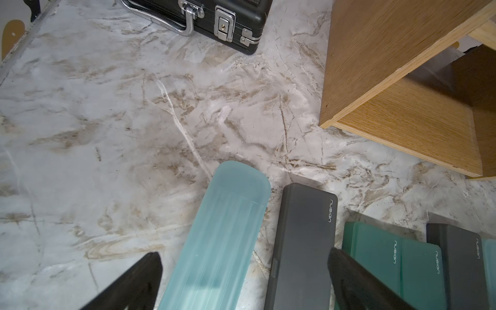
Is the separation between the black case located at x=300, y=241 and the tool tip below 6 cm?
No.
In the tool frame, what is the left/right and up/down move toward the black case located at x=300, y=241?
6.6 cm right / 8.7 cm down.
